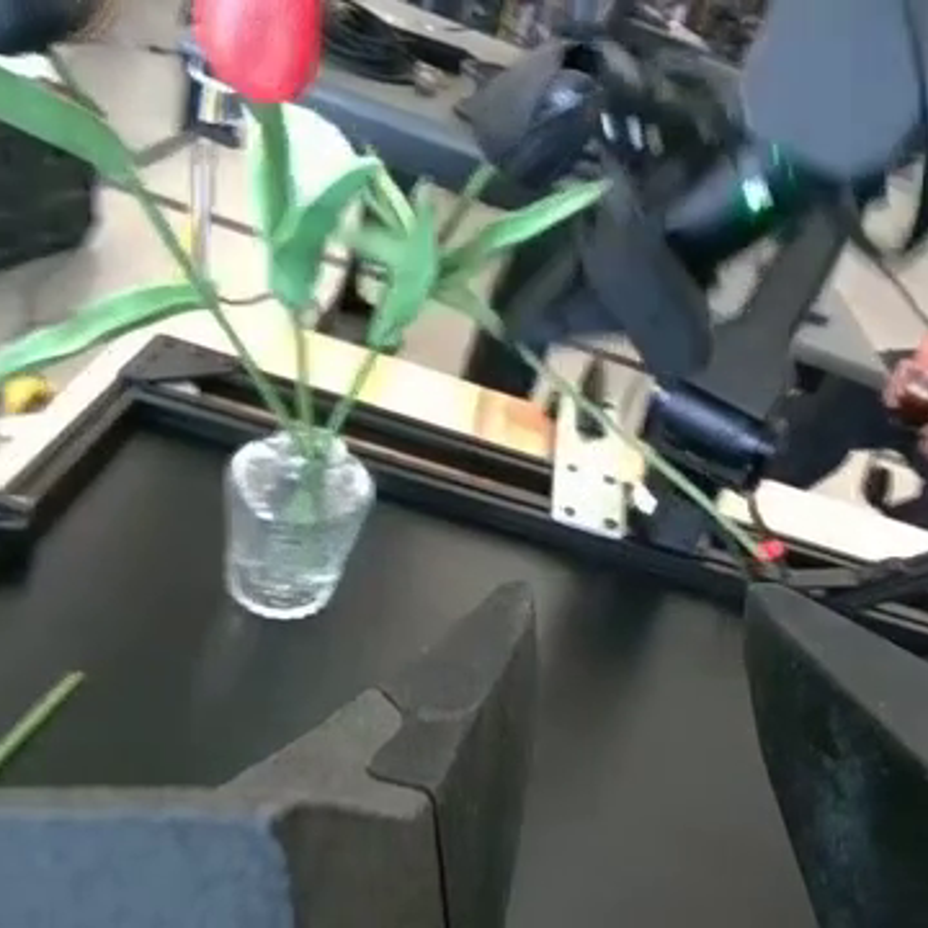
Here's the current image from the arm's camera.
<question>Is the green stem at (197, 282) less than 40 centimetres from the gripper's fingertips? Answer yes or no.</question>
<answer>Yes.</answer>
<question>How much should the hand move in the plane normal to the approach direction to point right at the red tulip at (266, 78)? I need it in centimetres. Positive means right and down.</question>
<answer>(-9.6, -8.0)</answer>
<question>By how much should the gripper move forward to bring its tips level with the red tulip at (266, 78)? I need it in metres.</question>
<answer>0.161</answer>
